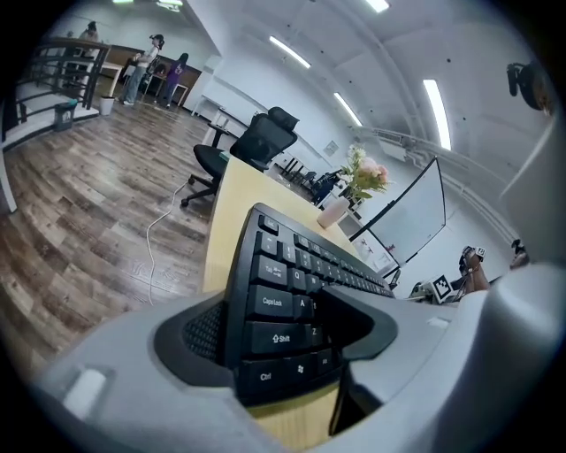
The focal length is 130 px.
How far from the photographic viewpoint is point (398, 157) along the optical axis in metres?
2.886

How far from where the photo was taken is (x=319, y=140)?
4448 mm

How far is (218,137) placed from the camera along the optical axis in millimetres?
1101

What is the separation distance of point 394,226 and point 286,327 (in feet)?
4.806

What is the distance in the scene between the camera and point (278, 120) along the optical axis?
47.75 inches

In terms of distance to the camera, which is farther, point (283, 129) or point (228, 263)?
point (283, 129)

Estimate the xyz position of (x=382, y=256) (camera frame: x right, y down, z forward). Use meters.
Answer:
(2.202, 0.680, 2.518)

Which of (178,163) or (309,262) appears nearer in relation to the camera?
(309,262)

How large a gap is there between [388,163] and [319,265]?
16.176 feet

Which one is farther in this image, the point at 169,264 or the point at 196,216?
the point at 196,216

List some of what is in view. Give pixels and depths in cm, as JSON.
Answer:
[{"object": "keyboard", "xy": [284, 264], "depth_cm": 10.4}]

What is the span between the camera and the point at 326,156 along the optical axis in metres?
4.824

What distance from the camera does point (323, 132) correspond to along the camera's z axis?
4275 mm

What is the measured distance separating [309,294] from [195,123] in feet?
15.710

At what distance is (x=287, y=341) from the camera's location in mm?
75

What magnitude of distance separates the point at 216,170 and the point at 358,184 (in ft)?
3.214

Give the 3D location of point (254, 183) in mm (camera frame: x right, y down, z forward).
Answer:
(-79, -117, 358)

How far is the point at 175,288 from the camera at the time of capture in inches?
23.90
